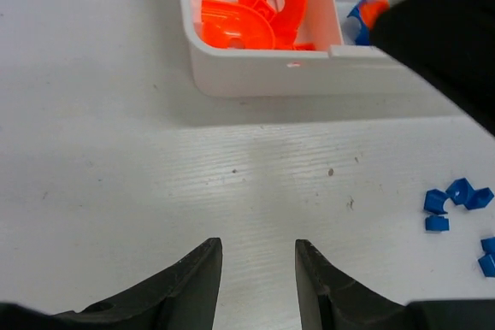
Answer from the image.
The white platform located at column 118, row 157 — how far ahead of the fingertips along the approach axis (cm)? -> Approx. 6.9 cm
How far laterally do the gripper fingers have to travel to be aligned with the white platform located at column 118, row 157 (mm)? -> 89 mm to the left
